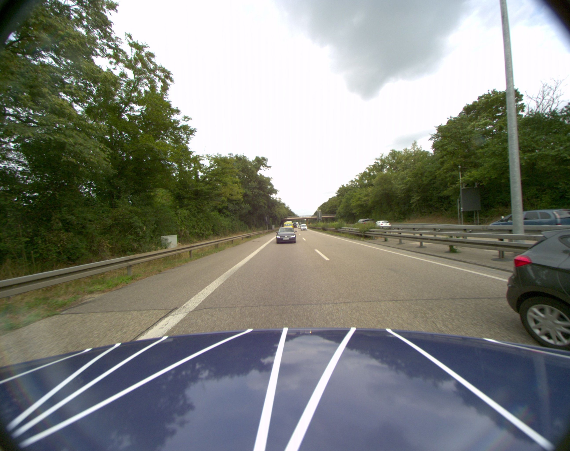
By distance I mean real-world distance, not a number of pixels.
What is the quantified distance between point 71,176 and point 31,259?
3157 mm

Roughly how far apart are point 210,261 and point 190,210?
10.3 meters

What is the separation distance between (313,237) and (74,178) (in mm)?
16047

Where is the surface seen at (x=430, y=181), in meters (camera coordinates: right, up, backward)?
(24.36, 7.81, -33.71)

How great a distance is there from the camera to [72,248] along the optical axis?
714 cm

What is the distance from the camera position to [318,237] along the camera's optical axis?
1911 centimetres

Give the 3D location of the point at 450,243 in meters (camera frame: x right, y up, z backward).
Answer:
(2.98, -0.27, -3.62)

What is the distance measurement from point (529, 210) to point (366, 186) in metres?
46.2

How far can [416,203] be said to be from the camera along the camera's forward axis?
137 ft

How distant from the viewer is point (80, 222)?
7.54 m

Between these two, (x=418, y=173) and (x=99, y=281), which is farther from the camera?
(x=418, y=173)

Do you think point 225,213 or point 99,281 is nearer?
point 99,281

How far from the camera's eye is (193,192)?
67.9 ft

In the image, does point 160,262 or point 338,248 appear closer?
point 160,262

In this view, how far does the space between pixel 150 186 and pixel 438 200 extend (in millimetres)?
40757

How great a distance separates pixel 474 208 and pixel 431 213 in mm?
9669

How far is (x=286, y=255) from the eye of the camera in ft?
36.0

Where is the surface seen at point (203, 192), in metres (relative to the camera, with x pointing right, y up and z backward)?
(-8.17, 3.50, -19.70)

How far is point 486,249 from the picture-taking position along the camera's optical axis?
298 centimetres

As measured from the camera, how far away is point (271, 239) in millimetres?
23880

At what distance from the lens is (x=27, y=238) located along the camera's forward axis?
6.79 m

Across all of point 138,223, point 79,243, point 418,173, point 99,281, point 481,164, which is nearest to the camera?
point 99,281

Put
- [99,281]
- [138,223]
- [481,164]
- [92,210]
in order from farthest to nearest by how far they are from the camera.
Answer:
[481,164] → [138,223] → [92,210] → [99,281]
